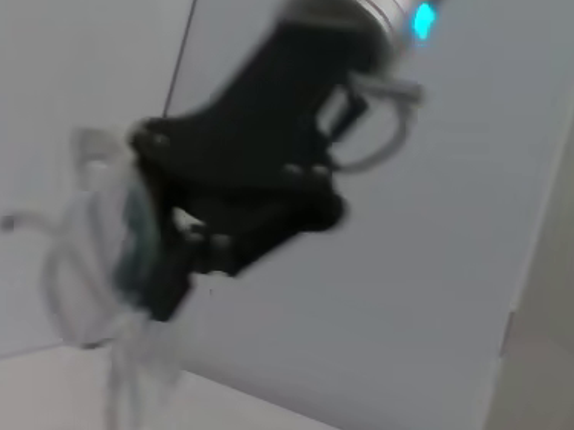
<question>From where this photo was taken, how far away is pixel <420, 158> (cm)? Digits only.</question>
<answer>94.3</answer>
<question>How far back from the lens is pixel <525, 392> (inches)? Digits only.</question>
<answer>66.0</answer>
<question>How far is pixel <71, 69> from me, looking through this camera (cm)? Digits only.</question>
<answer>80.2</answer>
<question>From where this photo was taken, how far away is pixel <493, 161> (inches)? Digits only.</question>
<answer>36.6</answer>
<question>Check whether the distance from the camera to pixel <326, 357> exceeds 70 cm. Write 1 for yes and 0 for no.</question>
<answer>1</answer>
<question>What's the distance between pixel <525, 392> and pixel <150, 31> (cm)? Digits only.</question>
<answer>105.3</answer>
